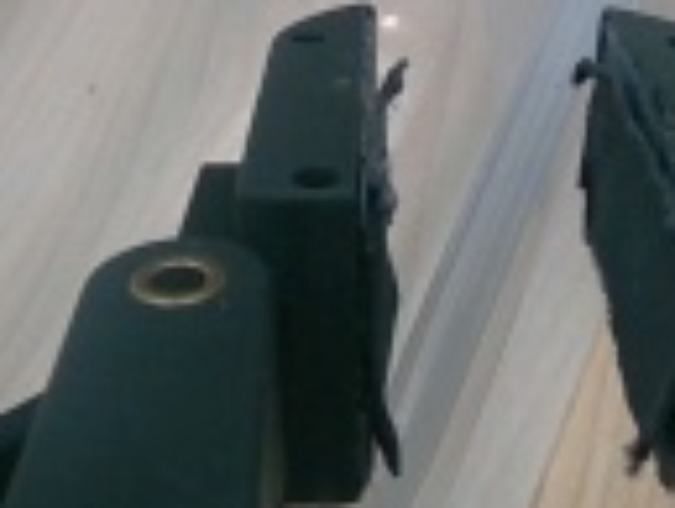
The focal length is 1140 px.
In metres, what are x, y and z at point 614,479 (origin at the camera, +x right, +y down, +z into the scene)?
(0.044, 0.035, 0.182)

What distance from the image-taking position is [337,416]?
86 mm

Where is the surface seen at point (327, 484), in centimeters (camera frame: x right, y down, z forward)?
(-0.1, 1.7, 8.8)

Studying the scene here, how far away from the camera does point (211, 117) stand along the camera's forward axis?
232 millimetres

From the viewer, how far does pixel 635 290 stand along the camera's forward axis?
0.301 ft

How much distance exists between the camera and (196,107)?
23.4cm

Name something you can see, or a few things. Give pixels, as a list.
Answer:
- thin clear wall (489, 54)

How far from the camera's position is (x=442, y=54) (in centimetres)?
22.9

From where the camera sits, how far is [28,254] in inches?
8.86

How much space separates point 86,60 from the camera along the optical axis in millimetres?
246

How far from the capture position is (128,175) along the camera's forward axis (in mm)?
229
